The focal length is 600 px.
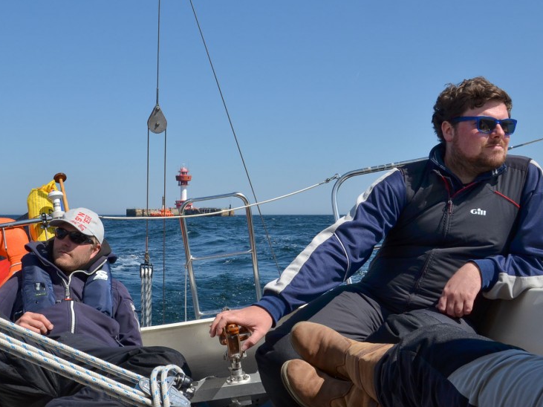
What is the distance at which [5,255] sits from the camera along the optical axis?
4.15 meters

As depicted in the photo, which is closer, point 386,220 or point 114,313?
point 386,220

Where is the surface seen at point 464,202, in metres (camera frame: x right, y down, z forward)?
(0.67, 0.00, 2.09)

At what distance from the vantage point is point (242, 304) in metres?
6.19

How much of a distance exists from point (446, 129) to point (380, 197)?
0.35 meters

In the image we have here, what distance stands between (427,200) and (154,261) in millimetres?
8740

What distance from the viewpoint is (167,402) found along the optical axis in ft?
4.66

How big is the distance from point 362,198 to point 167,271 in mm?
7039

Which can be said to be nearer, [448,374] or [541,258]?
[448,374]

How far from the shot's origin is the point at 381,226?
2109mm

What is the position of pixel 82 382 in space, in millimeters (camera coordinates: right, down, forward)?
(-450, 427, 1412)

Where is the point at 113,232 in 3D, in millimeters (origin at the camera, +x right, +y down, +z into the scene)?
(-5896, 1068, 22096)

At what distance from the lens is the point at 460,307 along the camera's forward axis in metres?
1.94

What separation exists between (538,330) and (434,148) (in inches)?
28.1

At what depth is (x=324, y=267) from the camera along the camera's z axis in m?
2.00

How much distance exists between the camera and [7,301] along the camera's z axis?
253 cm

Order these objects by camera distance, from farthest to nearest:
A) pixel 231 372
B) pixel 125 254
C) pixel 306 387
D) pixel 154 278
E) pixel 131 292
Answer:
pixel 125 254 → pixel 154 278 → pixel 131 292 → pixel 231 372 → pixel 306 387

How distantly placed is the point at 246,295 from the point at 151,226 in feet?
67.3

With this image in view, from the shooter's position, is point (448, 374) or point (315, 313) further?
point (315, 313)

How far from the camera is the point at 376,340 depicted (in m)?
1.94

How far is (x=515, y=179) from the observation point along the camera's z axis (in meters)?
2.16

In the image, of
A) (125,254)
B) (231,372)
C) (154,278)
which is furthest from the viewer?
(125,254)

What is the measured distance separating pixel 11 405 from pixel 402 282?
1.46m
